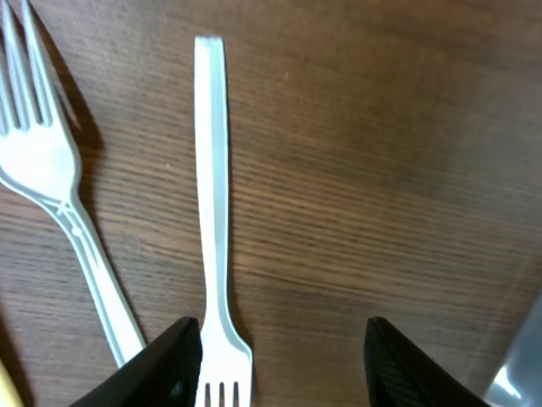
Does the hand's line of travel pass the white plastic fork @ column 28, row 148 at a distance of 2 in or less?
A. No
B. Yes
A. No
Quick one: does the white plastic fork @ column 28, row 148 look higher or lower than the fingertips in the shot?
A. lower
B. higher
B. higher
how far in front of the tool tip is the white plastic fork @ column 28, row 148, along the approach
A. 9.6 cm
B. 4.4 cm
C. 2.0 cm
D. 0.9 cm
B. 4.4 cm
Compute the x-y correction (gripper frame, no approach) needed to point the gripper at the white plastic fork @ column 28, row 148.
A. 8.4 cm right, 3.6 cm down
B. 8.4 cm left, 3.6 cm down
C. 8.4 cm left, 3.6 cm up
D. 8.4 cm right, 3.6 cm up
C. 8.4 cm left, 3.6 cm up
